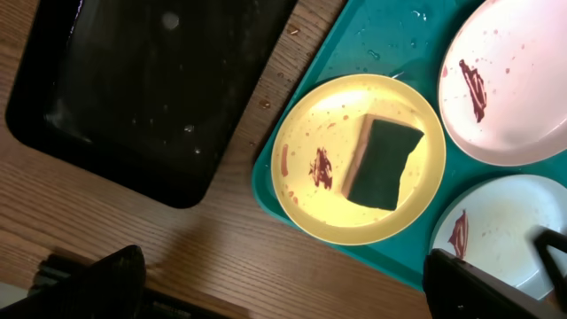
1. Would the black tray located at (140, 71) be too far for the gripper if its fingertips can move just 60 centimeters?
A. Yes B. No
B. No
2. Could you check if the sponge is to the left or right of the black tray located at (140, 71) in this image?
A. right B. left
A. right
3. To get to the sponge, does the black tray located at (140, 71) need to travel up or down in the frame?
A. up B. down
B. down
